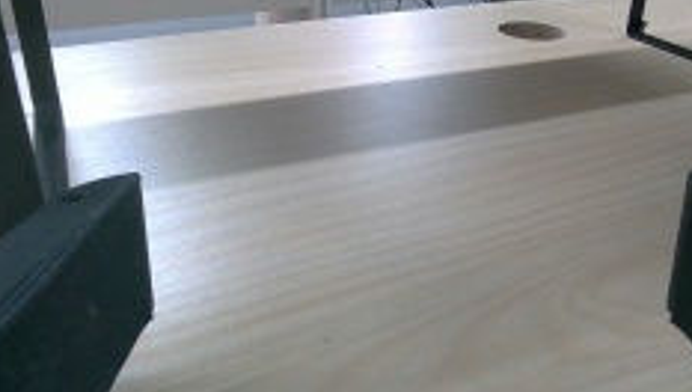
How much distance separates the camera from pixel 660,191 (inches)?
About 11.8 in
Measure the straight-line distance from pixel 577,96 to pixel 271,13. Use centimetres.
About 115.5 cm
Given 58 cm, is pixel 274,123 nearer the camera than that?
Yes
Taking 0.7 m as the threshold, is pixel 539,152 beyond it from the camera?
No
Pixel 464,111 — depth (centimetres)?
About 37.7 cm
